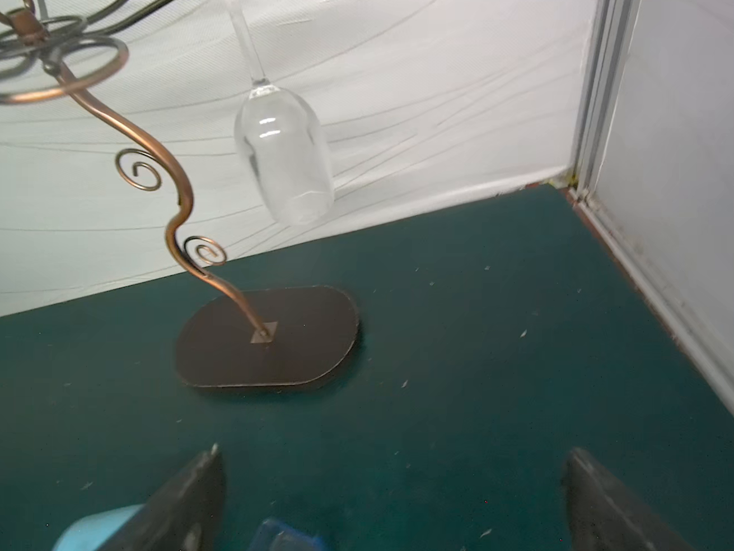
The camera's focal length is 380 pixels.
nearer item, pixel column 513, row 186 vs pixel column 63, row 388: pixel column 63, row 388
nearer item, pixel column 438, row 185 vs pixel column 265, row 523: pixel column 265, row 523
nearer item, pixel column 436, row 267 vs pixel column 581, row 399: pixel column 581, row 399
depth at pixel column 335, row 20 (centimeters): 40.5
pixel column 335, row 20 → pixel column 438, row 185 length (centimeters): 24.6
